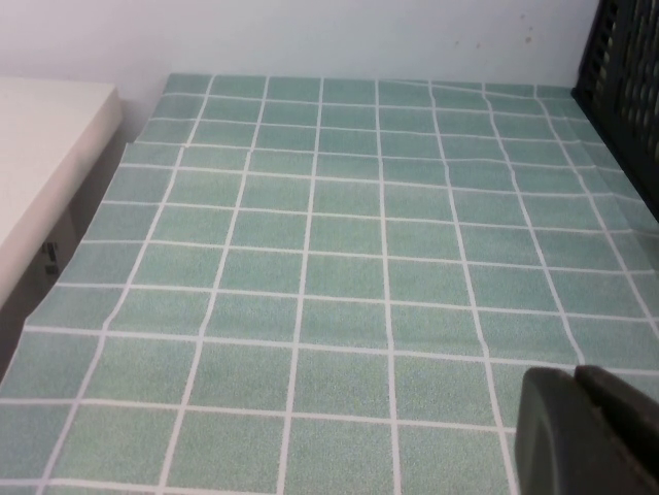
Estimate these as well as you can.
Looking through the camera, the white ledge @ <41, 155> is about 48.0 centimeters away.
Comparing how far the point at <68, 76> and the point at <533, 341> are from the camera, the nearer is the point at <533, 341>.
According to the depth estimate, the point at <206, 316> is 33.8 centimeters from the camera.
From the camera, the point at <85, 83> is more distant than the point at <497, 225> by 16.4 centimeters.
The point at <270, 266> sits 37.1 centimeters from the camera.
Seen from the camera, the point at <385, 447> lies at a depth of 27.9 centimeters.
